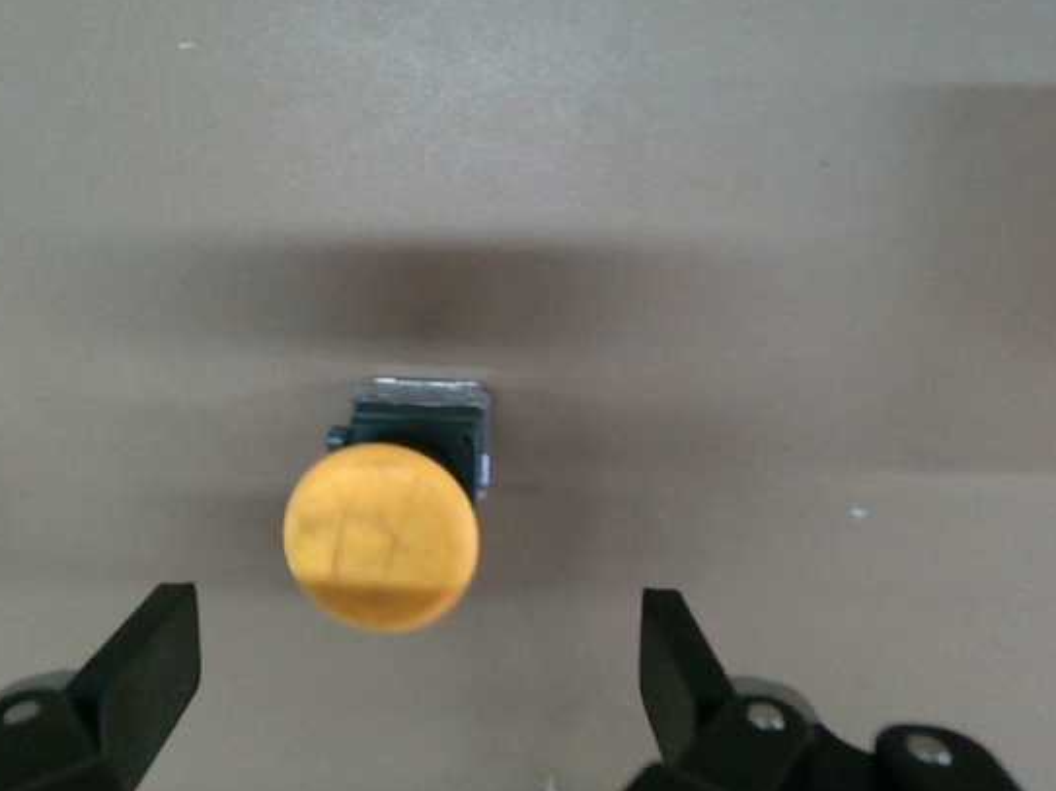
Q1. What's the actual width across the yellow button? Roughly is fine.
A1. 38 mm

Q2. camera to the yellow button distance pls
Roughly is fine.
A2. 146 mm

